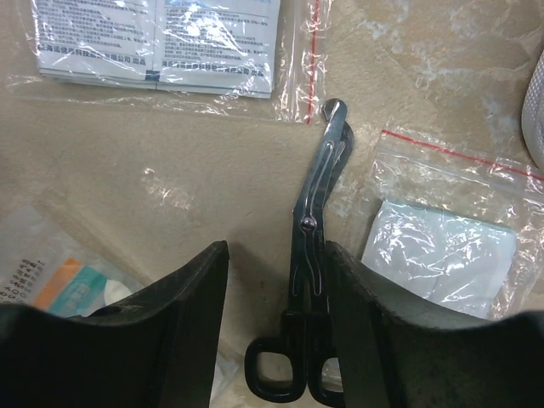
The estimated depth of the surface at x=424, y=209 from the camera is 15 centimeters.
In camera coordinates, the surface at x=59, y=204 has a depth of 16 centimeters.
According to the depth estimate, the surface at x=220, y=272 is 13 centimeters from the camera.
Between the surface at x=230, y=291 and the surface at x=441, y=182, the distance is 11 centimeters.
